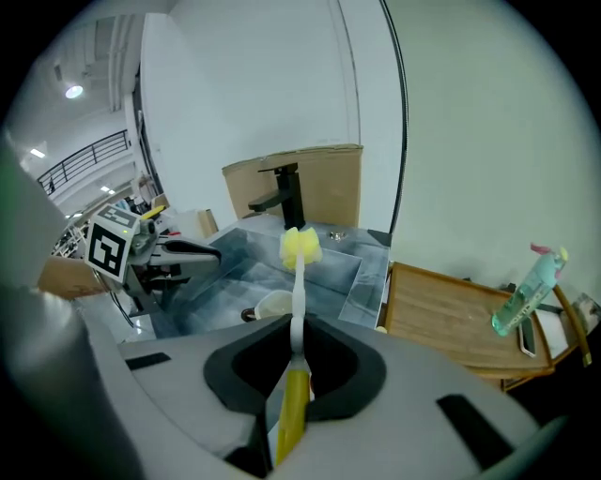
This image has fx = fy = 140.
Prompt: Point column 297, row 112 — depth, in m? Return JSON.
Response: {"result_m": 0.325}

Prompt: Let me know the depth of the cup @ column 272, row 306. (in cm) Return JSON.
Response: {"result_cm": 29.1}

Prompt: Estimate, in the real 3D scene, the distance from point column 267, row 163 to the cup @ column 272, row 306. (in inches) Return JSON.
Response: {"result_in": 17.1}

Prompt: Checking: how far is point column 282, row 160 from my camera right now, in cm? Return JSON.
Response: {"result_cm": 40.2}

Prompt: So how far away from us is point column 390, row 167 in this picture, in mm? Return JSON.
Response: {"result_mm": 272}

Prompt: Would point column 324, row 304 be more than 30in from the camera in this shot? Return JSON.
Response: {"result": false}

